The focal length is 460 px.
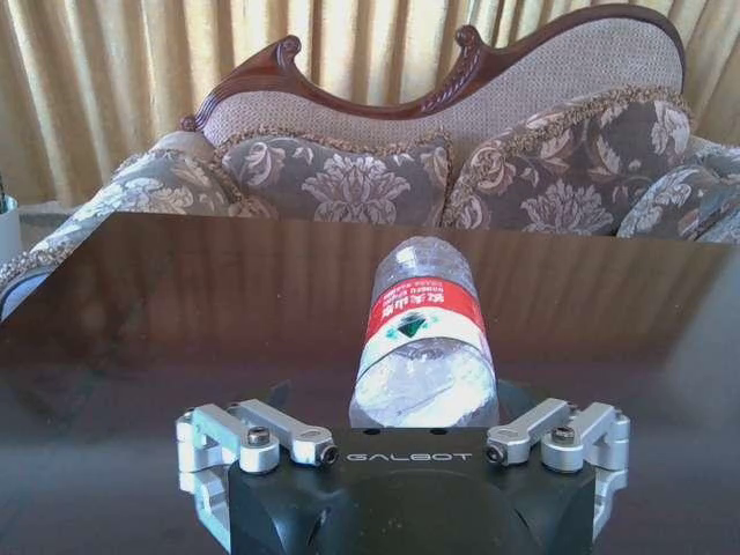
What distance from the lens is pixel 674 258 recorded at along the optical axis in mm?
453

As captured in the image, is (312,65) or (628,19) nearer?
(628,19)

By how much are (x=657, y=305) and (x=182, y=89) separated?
2.065m

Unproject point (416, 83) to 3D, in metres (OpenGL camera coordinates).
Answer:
(0.197, 0.873, -1.977)

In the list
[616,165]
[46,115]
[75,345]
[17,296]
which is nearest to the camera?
[75,345]

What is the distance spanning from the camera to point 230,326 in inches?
11.94

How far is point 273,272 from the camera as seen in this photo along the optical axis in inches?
14.47

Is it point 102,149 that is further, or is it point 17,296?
point 102,149

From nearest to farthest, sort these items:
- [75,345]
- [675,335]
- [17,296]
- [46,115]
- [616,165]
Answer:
[75,345] < [675,335] < [17,296] < [616,165] < [46,115]

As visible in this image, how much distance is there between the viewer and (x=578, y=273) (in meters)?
0.404

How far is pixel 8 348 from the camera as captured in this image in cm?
26.7

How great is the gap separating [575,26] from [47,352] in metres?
1.700

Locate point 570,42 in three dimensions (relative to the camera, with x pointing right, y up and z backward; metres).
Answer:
(0.642, 0.781, -1.457)

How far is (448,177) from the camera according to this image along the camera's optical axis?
143.1cm

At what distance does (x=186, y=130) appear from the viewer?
4.819 ft

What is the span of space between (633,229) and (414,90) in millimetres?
1115

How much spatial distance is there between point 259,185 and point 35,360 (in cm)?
107.0

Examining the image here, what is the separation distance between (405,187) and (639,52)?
90.3cm

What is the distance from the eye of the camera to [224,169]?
1275 millimetres

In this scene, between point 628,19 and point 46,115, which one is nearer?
point 628,19

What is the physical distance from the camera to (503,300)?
0.356m

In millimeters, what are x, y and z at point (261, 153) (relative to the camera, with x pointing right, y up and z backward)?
(-306, 365, -1267)

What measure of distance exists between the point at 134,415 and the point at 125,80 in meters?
2.092
